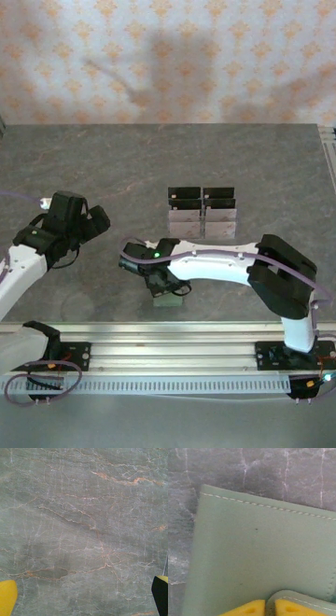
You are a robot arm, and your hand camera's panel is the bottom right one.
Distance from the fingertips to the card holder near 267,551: three centimetres.
